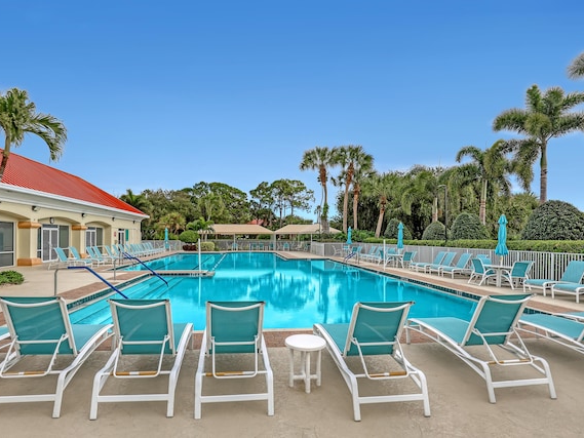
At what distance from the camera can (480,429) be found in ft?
8.95

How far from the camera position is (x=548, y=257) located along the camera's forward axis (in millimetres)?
10665

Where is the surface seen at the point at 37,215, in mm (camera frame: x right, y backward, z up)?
(-11767, -17112, 138)

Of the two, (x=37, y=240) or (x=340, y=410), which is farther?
(x=37, y=240)

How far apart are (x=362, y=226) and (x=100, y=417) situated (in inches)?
1506

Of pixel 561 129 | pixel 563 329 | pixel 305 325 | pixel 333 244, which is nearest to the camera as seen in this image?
pixel 563 329

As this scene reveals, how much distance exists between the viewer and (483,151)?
80.2ft

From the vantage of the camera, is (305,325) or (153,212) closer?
(305,325)

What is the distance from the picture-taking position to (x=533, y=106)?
18.2 m

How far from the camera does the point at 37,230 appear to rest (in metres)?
17.6

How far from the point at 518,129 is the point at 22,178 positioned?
24.2 meters

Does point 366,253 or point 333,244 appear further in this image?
point 333,244

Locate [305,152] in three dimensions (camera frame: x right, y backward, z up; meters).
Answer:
(1.25, -33.64, 6.12)

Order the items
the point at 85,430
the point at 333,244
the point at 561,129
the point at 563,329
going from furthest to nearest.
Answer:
the point at 333,244, the point at 561,129, the point at 563,329, the point at 85,430

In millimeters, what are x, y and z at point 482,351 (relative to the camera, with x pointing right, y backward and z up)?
(2341, -4453, -1622)

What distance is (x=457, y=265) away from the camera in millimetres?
13108

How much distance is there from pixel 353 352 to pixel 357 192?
105 feet

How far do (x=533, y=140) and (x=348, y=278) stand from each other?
11800mm

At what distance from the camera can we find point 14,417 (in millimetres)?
2884

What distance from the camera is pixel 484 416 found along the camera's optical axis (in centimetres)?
291

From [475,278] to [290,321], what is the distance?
7.58 meters

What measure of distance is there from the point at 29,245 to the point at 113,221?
872 centimetres

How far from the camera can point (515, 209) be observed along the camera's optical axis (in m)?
38.1
